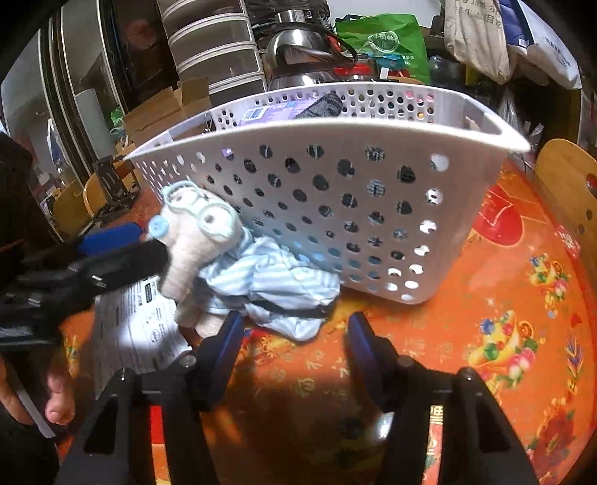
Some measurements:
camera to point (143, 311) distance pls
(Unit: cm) approx. 16.3 cm
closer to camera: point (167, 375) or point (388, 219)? point (167, 375)
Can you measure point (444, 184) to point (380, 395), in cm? approx. 8.0 cm
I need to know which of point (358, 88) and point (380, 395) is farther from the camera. point (358, 88)
